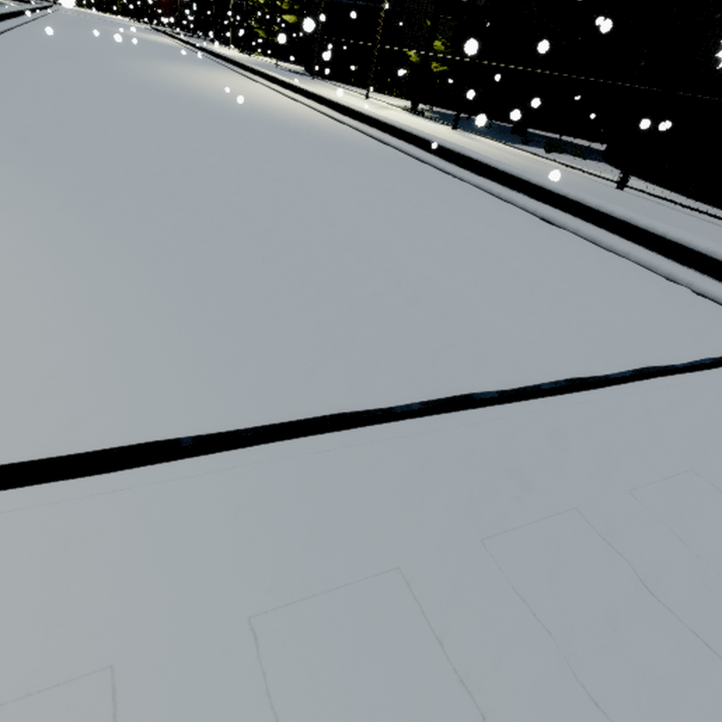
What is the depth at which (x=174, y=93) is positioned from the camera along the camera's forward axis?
834cm

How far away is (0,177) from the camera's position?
3002mm

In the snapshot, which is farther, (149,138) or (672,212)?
(672,212)

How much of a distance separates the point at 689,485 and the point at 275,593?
5.36ft

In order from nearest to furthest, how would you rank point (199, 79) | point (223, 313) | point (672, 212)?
point (223, 313) < point (672, 212) < point (199, 79)

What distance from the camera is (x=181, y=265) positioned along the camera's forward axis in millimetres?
2476

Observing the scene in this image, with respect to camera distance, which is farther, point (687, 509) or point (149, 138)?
point (149, 138)

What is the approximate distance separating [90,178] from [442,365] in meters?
3.11

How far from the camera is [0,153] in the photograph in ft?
11.4

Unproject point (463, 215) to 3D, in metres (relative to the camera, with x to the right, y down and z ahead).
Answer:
(1.05, -1.51, 4.78)

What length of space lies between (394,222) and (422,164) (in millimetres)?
3559

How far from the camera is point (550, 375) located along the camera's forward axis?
2.28 metres

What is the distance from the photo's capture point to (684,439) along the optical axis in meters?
2.06

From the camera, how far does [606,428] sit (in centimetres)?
199

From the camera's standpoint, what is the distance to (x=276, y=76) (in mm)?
13611

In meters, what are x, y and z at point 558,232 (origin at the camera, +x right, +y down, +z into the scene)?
(2.12, -1.38, 4.99)

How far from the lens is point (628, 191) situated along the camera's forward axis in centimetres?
830

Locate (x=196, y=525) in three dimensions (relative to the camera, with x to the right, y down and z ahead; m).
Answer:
(-0.45, 0.45, 1.19)

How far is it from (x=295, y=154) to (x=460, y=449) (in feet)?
16.7

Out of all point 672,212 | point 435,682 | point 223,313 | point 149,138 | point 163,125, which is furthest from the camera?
point 672,212

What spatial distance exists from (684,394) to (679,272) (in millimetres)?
2369

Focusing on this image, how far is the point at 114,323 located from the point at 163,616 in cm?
130

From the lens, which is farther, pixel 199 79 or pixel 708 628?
pixel 199 79
